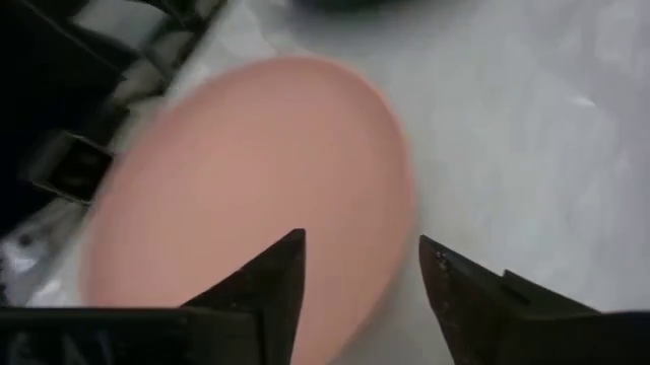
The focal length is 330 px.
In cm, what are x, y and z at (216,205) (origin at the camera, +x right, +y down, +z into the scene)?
(-7.5, 1.4, 22.5)

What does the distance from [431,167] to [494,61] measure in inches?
3.03

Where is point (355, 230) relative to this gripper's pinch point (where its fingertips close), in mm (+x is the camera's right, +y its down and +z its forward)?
(5, 6, 62)

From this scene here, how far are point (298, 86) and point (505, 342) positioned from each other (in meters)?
0.19

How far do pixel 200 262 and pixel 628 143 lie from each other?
235 mm

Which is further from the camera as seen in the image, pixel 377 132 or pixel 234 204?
pixel 234 204

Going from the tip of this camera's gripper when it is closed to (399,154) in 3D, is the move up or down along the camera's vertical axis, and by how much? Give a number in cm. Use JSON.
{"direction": "up", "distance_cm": 3.3}

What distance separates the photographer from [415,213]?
170 millimetres

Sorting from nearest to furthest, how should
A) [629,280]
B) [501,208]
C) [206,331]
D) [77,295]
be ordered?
1. [206,331]
2. [629,280]
3. [501,208]
4. [77,295]

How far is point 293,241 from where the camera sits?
9.4cm

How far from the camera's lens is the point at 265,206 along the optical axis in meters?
0.21

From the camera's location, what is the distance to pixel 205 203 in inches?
9.04

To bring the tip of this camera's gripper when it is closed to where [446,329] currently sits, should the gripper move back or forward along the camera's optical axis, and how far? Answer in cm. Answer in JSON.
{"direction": "back", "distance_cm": 2.3}

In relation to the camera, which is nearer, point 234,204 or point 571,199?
point 571,199

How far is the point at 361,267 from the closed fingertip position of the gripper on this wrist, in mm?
55

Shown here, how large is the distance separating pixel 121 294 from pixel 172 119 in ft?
0.43

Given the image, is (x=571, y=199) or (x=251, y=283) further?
(x=571, y=199)

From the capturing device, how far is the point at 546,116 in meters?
0.17

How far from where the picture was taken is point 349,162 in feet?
0.62

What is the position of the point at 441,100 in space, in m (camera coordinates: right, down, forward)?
(0.068, -0.049, 0.193)

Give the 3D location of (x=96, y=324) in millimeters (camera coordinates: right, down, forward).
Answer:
(-25, 16, 36)

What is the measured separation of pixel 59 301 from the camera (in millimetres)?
249

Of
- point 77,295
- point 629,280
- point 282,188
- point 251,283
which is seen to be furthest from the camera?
point 77,295

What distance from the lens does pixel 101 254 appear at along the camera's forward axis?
223 millimetres

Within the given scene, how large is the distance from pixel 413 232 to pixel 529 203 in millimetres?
54

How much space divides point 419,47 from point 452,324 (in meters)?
0.19

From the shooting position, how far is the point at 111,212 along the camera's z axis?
0.774 feet
